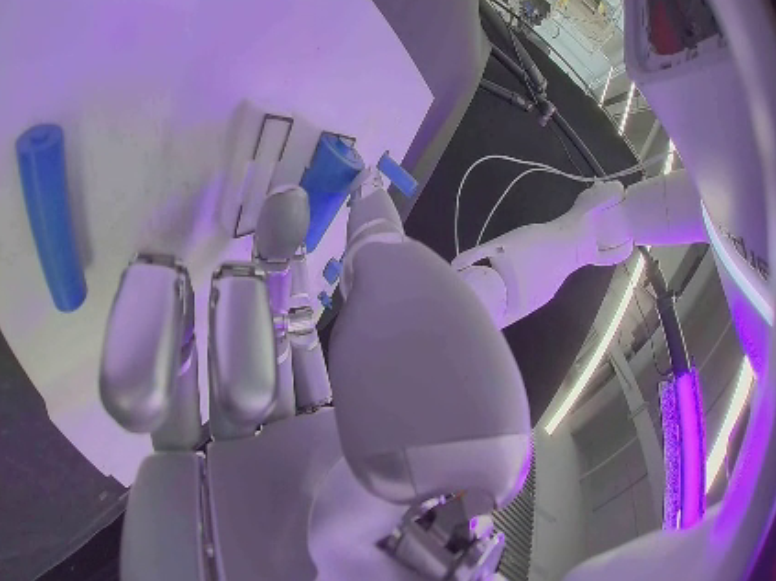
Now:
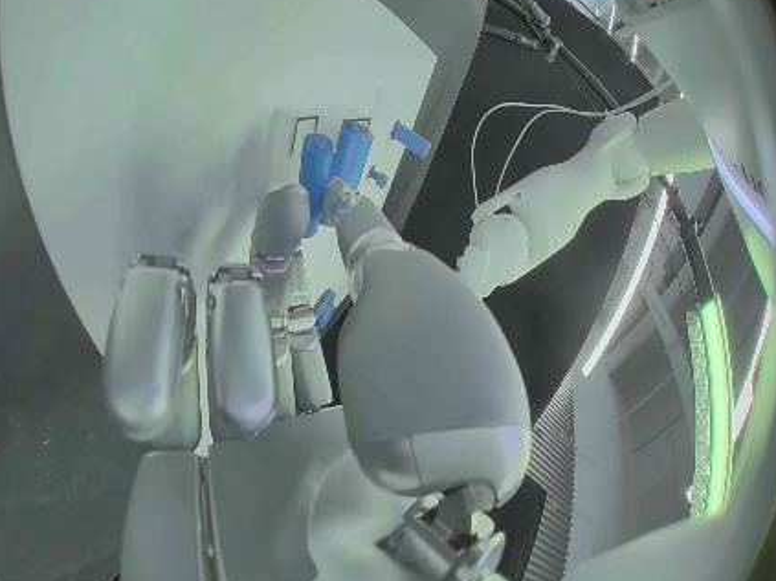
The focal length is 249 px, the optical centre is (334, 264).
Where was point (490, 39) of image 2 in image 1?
[486, 94]
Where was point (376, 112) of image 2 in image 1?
[363, 135]
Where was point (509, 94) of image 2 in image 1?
[499, 149]
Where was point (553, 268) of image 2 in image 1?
[526, 326]
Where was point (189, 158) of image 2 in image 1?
[128, 134]
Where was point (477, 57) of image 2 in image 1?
[472, 108]
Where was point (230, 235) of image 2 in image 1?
[174, 239]
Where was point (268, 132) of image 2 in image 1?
[231, 126]
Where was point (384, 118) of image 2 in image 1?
[371, 144]
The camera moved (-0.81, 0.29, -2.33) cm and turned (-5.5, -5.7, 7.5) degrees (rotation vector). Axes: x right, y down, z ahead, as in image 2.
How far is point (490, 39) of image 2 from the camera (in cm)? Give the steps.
In image 1: (486, 94)
Lens distortion: too large to triangulate
Depth by eye ≈ 48.8 cm
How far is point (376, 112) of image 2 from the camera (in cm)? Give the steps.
In image 1: (363, 135)
Lens distortion: too large to triangulate
Depth by eye ≈ 21.1 cm
